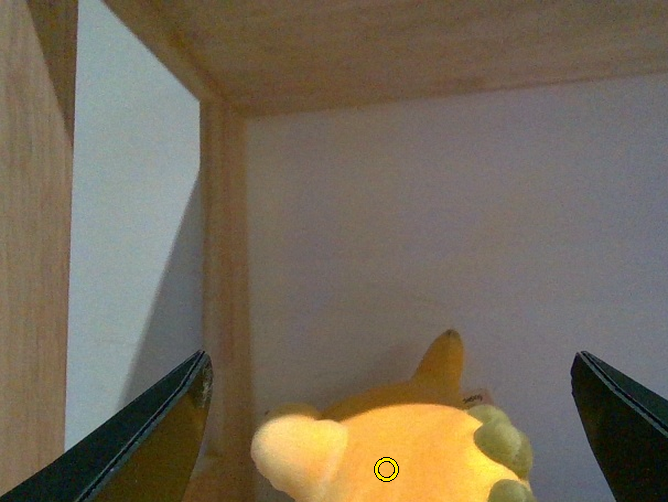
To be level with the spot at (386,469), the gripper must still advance 0.052 meters.
